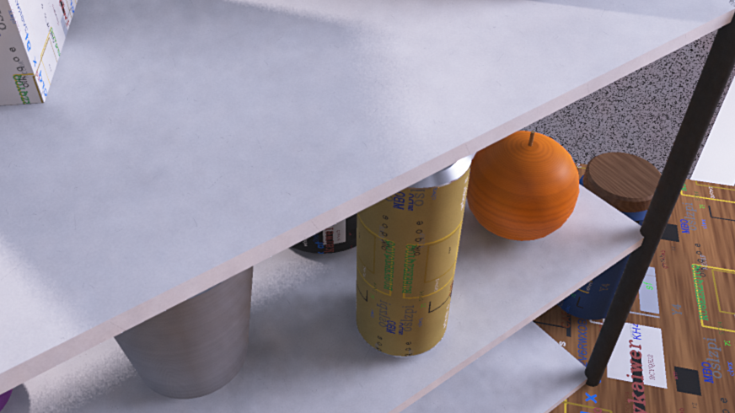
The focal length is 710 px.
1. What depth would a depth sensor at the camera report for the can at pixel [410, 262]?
about 34.3 cm
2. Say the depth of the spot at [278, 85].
about 30.3 cm
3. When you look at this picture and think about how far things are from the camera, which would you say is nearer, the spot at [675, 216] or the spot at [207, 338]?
the spot at [207, 338]
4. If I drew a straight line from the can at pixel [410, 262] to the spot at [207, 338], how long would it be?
about 10.4 cm
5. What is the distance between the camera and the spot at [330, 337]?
about 41.0 cm
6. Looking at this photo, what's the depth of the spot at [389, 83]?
about 30.6 cm
